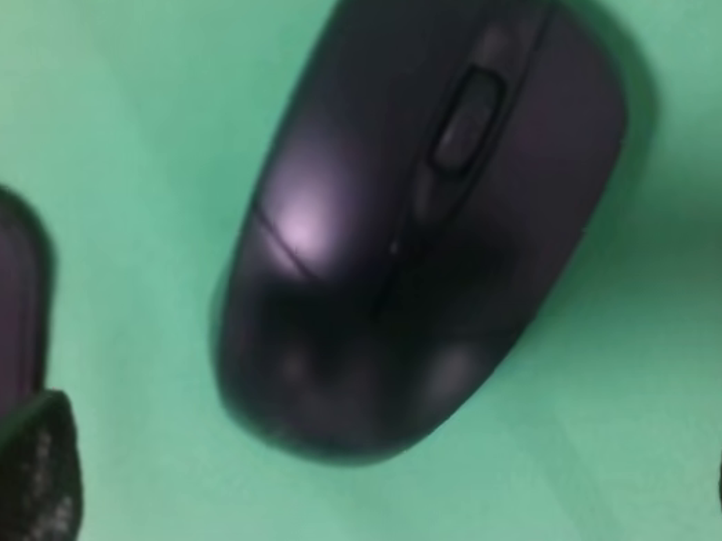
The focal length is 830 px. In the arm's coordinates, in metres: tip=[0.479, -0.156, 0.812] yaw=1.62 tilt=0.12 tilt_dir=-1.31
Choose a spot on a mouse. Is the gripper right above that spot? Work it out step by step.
Mouse: pixel (446, 148)
Spot straight below the gripper: (405, 313)
Gap right in the picture ≈ 0.005 m
Gap up in the picture ≈ 0.029 m
Picture right, in the arm's axes = (cos(yaw), sin(yaw)) = (cos(1.62), sin(1.62)) = (-0.049, 0.999)
Picture up, in the arm's axes = (-sin(yaw), cos(yaw)) = (-0.999, -0.049)
Move = gap right * picture right + gap up * picture up = 0.005 * (-0.049, 0.999) + 0.029 * (-0.999, -0.049) = (-0.029, 0.004) m
New position = tip + move = (0.479, -0.156) + (-0.029, 0.004) = (0.450, -0.152) m
Distance to move = sqrt((-0.029)^2 + 0.004^2) = 0.029 m
Lined up (within 0.02 m)? 0.029 >= 0.02, so no
